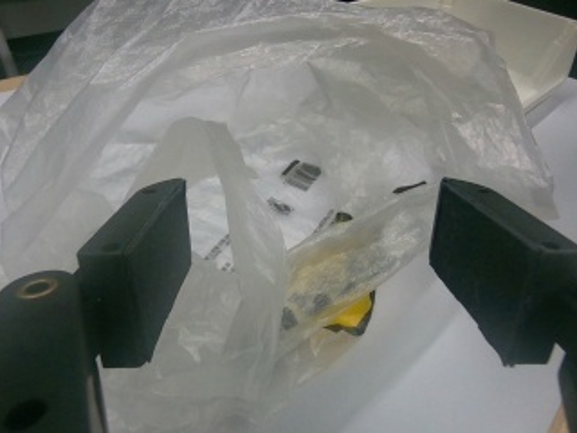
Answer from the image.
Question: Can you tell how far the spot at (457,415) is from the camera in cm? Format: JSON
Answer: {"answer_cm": 20.6}

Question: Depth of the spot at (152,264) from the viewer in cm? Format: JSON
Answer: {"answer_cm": 8.1}

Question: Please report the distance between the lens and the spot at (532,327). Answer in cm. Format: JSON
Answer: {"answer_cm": 7.7}

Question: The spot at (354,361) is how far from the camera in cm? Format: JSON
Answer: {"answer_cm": 22.2}

